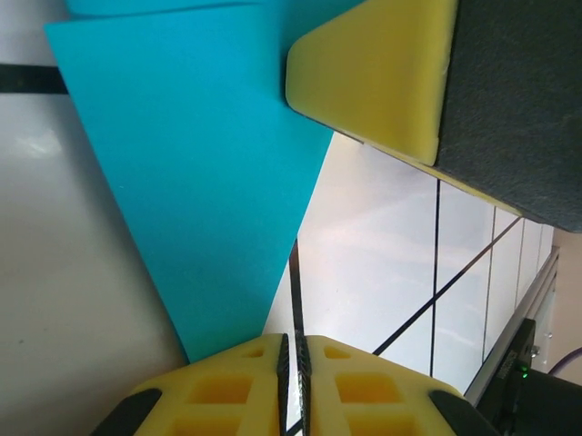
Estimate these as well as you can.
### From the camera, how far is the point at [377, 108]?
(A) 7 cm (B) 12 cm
A

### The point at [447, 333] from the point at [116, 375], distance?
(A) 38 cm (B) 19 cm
B

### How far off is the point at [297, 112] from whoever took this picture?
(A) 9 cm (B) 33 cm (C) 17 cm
A

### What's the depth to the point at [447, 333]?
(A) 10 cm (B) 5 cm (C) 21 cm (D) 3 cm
C

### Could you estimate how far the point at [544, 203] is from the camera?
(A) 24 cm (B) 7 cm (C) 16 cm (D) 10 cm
B

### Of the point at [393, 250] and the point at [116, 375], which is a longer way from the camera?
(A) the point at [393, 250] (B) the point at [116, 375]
A

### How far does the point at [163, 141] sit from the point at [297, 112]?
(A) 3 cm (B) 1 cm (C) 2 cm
A

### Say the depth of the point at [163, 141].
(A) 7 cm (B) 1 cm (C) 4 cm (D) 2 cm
A

